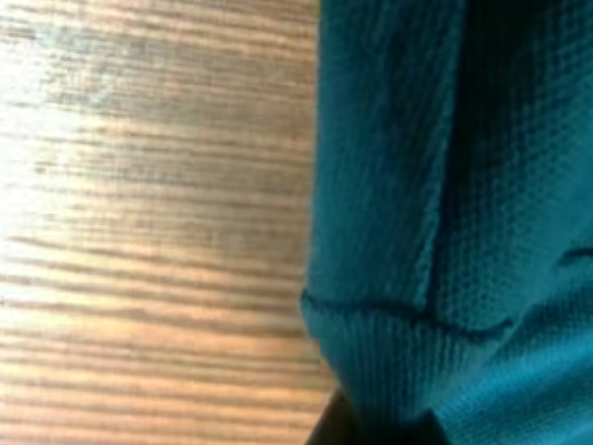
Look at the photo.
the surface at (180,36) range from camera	102 mm.
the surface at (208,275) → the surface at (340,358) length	48 mm.
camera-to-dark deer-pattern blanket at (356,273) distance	Can't see any dark deer-pattern blanket.
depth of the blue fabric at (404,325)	93 mm.
